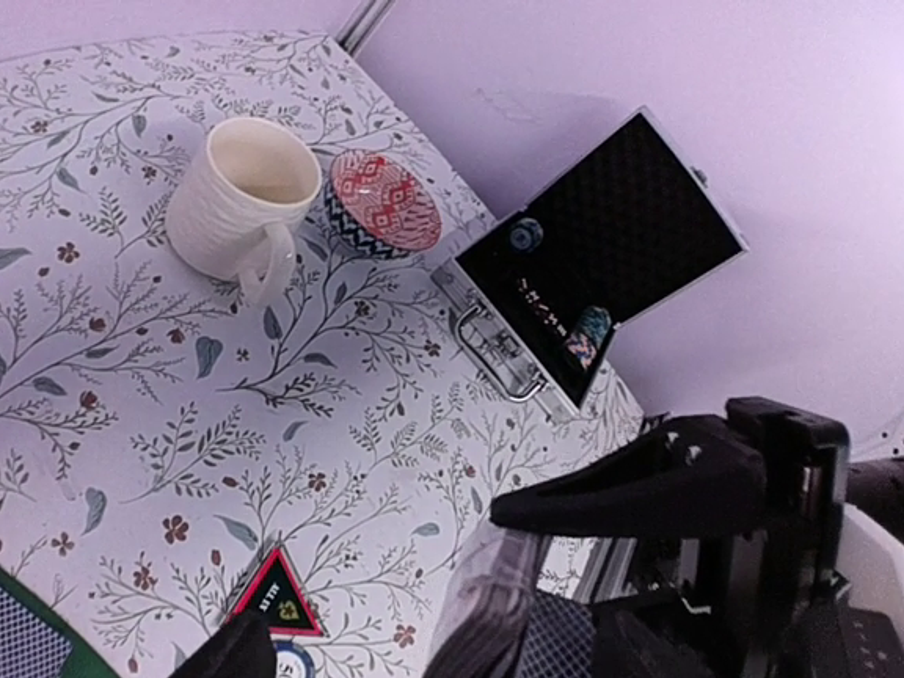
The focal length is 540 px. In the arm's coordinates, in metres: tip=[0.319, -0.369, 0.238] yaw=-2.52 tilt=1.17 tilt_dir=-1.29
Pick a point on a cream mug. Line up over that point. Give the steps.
Cream mug: pixel (240, 196)
Going straight down, the gripper lands at: (431, 641)
Gap right in the picture ≈ -0.042 m
Gap up in the picture ≈ 0.257 m
Picture right, in the arm's axes = (cos(yaw), sin(yaw)) = (cos(-2.52), sin(-2.52)) = (-0.813, -0.582)
Picture up, in the arm's axes = (-sin(yaw), cos(yaw)) = (0.582, -0.813)
Move = gap right × picture right + gap up × picture up = -0.042 × (-0.813, -0.582) + 0.257 × (0.582, -0.813) = (0.184, -0.184) m
Target = tip + move = (0.319, -0.369) + (0.184, -0.184) = (0.503, -0.553) m
Length of the move = √(0.184² + (-0.184)²) = 0.260 m
Lined up before the move (within 0.02 m)? 0.260 ≥ 0.02, so no
